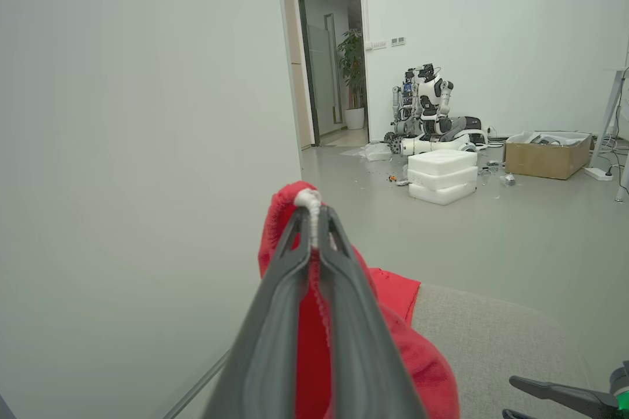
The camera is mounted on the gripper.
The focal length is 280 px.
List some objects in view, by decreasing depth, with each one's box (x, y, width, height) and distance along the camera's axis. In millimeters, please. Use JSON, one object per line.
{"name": "green potted plant", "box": [338, 29, 28, 101], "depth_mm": 4706}
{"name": "clear plastic bag", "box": [364, 143, 28, 18], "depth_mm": 3311}
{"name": "white humanoid robot", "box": [384, 64, 104, 91], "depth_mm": 2684}
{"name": "cardboard box", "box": [504, 132, 88, 48], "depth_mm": 2181}
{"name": "white foam block", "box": [407, 166, 71, 25], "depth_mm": 1883}
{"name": "white foam block", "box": [409, 180, 67, 25], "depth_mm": 1851}
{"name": "white foam block", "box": [408, 150, 70, 26], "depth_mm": 1840}

